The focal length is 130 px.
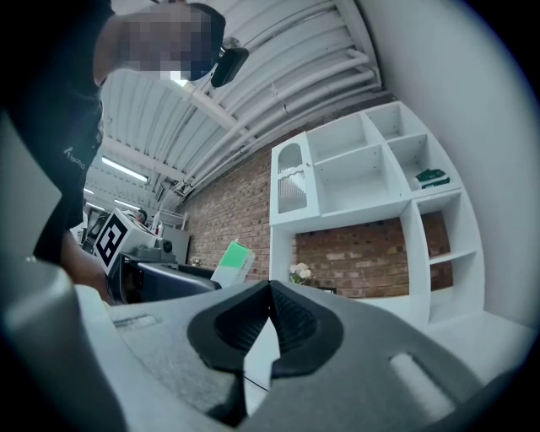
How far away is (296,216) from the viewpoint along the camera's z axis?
0.677m

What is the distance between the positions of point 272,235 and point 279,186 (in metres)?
0.328

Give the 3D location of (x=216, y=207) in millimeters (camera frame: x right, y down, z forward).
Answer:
(-906, -99, 2021)

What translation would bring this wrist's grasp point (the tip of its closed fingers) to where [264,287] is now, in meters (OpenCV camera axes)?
(0.001, 0.011, -0.004)

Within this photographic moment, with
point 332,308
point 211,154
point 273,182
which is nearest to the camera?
point 332,308

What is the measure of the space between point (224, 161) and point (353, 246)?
7.055 ft

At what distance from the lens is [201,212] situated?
2385mm

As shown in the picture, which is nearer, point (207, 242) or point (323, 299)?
point (323, 299)

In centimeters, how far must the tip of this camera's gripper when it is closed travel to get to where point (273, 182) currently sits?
80.8

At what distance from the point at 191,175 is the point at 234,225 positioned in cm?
160.3

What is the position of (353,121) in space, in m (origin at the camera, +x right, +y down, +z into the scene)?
(0.581, -0.652, 0.693)

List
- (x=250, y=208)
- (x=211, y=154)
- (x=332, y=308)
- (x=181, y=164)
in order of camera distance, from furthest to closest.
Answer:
(x=181, y=164) → (x=211, y=154) → (x=250, y=208) → (x=332, y=308)

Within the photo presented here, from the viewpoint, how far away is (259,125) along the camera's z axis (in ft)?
4.636

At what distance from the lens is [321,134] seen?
2.759 feet

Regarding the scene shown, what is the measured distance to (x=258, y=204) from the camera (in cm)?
141.4

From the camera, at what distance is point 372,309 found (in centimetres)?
5.1

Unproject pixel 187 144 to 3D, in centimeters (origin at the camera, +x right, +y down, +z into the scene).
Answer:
(-164.9, -137.4, 208.2)

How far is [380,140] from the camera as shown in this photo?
51.2cm

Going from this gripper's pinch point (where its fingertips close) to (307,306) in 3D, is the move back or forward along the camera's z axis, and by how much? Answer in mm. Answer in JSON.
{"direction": "back", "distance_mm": 40}

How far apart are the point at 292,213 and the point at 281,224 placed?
9.4 cm

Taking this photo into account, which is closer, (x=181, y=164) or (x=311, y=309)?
(x=311, y=309)

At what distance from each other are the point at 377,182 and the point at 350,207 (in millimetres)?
249

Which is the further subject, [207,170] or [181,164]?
[181,164]

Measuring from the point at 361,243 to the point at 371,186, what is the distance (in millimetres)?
380

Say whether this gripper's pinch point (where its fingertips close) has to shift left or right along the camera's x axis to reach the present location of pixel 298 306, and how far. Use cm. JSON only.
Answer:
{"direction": "right", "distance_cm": 2.5}

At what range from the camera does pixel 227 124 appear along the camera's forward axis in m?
1.570

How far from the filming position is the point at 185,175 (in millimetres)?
2912
